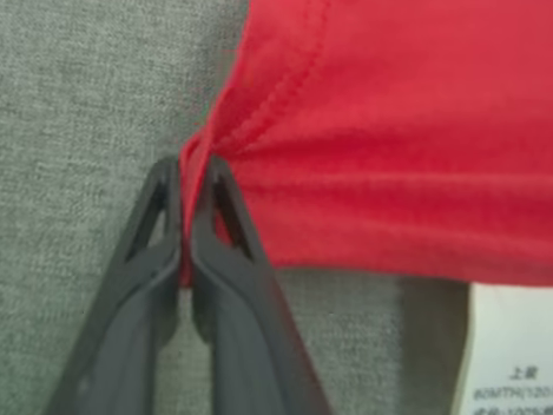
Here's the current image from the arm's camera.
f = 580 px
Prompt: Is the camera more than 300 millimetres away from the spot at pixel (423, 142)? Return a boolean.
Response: False

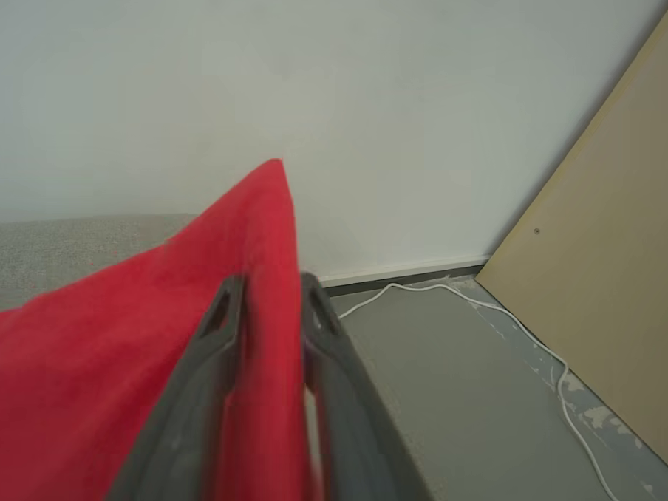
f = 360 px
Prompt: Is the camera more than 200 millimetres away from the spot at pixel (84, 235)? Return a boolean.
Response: True

